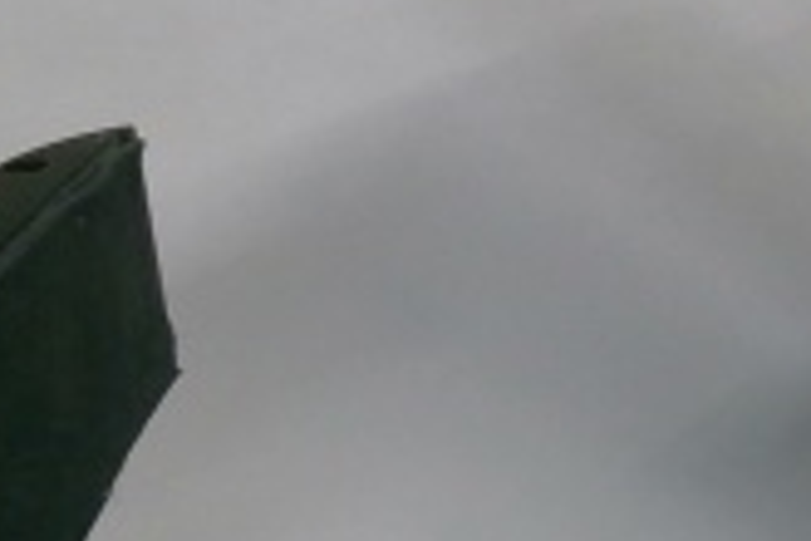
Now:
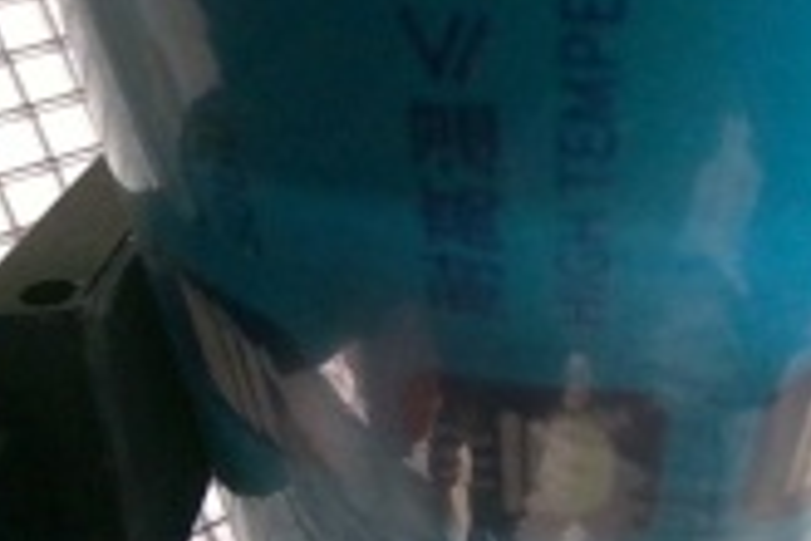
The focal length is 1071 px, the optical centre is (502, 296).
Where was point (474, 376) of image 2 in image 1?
moved
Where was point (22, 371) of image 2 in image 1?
on the gripper
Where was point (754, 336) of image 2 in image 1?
moved
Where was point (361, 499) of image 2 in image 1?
moved
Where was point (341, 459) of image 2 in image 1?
moved
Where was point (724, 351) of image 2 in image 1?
moved
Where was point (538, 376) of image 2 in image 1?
moved
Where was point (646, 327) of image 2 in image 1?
moved
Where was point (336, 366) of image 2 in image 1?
moved
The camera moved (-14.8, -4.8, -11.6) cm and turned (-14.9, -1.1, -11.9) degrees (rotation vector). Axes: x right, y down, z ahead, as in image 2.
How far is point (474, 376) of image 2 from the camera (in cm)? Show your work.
Match in image 1: it moved, so can't triangulate
Estimated depth ≈ 6.0 cm
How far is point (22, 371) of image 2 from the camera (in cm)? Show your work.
Match in image 1: it moves with the camera, so can't triangulate
Estimated depth ≈ 7.6 cm
